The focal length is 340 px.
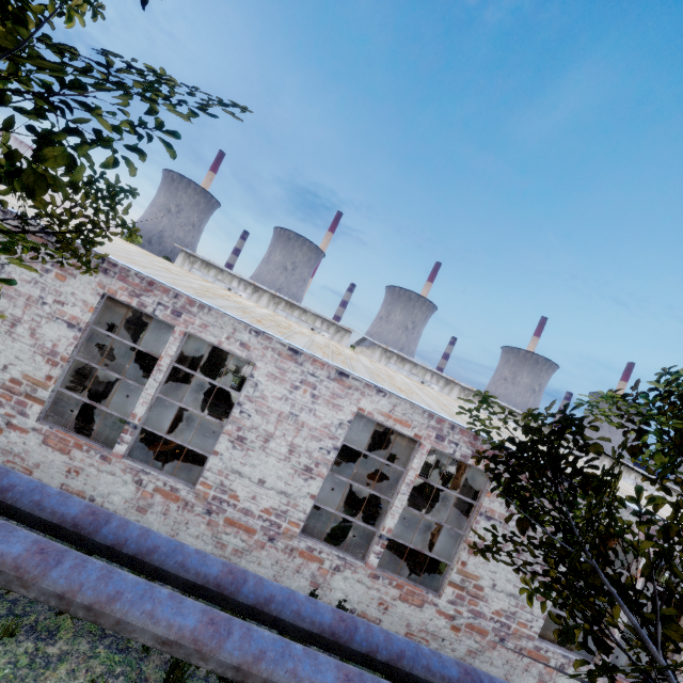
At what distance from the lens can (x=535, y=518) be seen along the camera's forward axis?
170 inches

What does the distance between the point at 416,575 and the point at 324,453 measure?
20.5 ft

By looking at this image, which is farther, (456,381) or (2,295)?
(456,381)

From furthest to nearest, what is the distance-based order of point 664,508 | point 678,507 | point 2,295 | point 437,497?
point 437,497 → point 664,508 → point 2,295 → point 678,507

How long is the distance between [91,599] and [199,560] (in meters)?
1.52

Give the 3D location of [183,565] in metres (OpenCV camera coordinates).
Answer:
(-2.51, 3.54, 5.40)

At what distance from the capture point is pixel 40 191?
121 inches

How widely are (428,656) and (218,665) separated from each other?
11.8ft

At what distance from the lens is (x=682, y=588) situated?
3428 mm

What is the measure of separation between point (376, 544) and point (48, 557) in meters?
6.10

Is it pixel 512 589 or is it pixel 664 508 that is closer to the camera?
pixel 512 589

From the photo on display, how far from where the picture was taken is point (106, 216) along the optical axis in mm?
5773

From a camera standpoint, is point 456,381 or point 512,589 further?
point 456,381

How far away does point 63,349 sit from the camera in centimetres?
747

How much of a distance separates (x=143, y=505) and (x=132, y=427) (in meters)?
1.73

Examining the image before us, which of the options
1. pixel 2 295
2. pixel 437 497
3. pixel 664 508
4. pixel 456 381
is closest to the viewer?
pixel 2 295

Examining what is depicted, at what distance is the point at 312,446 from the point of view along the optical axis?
786 cm

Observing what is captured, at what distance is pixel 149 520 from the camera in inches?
297

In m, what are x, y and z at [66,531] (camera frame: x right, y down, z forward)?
(-4.20, 2.91, 5.22)

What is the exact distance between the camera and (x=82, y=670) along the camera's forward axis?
4516 mm

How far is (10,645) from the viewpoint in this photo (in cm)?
442

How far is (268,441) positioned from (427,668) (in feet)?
16.1

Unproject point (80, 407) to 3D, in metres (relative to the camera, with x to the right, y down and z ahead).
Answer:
(-7.89, 1.98, 10.32)
